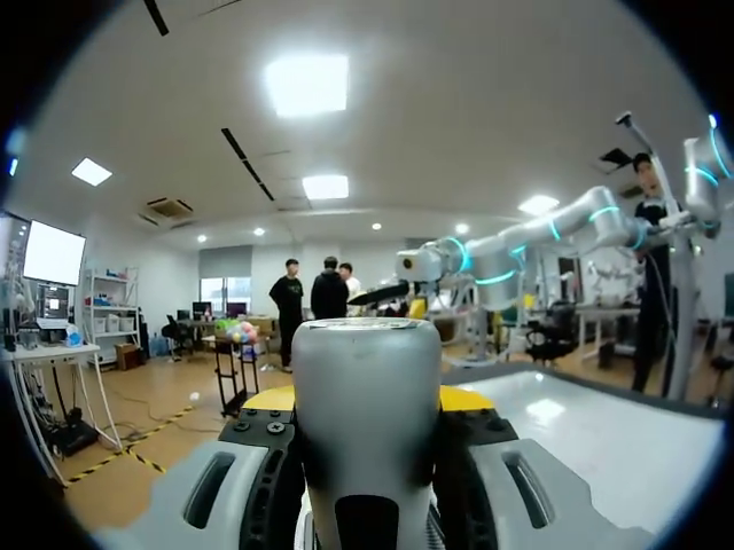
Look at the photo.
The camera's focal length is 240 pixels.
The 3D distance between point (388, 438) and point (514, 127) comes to 9 feet.
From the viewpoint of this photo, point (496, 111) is 5 feet away.
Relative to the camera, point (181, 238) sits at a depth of 13 feet.
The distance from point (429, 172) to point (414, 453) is 11 feet.
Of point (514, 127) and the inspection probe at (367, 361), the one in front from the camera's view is the inspection probe at (367, 361).
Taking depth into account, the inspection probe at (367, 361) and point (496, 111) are 8 feet apart.
